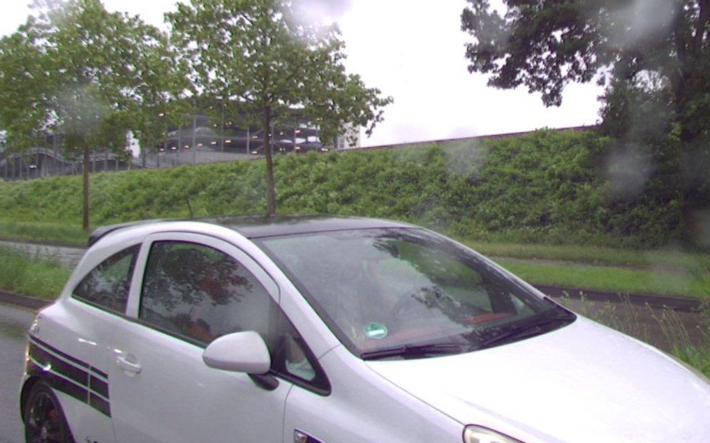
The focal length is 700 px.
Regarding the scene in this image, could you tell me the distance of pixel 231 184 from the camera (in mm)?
53768

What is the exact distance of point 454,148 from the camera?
134 ft

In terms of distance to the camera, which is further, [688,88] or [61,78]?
[61,78]

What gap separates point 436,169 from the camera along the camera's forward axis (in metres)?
38.3

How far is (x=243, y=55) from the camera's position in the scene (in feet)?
78.1

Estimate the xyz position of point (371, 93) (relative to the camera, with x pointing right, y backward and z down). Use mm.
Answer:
(636, -25078, -4481)

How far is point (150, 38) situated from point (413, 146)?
1877 centimetres

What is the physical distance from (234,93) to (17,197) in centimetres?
7056

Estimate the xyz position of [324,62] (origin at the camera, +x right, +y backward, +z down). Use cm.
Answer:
(-88, -2160, -480)

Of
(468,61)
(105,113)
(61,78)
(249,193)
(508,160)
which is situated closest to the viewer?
(468,61)

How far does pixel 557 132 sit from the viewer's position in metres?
36.3

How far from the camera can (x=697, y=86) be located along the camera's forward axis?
19.0 meters

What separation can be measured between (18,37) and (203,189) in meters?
22.4

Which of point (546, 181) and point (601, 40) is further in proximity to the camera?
point (546, 181)

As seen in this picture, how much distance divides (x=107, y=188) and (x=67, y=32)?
43589mm

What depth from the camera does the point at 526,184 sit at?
109ft

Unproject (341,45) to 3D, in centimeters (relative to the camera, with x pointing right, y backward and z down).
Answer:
(-37, -2120, -523)

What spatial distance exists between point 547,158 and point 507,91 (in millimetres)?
10164

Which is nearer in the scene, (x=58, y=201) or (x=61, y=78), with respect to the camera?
(x=61, y=78)

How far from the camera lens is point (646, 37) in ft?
59.7

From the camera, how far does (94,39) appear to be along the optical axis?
32739 millimetres

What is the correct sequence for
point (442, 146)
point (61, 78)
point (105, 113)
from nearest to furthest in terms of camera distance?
point (105, 113)
point (61, 78)
point (442, 146)

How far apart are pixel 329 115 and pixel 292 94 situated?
175 inches
